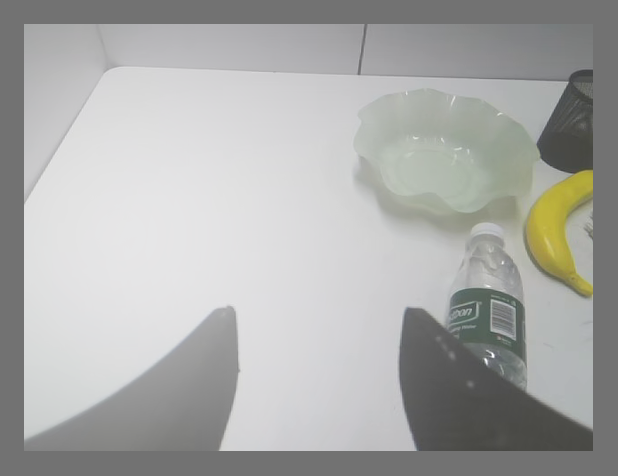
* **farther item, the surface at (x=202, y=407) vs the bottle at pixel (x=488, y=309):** the bottle at pixel (x=488, y=309)
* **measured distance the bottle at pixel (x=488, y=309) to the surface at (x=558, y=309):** 12.5 cm
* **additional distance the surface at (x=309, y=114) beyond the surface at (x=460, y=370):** 53.0 cm
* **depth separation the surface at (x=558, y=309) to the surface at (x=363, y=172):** 12.2 cm
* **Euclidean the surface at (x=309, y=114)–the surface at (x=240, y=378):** 38.6 cm
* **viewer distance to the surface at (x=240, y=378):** 35.3 cm
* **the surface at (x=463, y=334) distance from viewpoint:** 33.1 cm
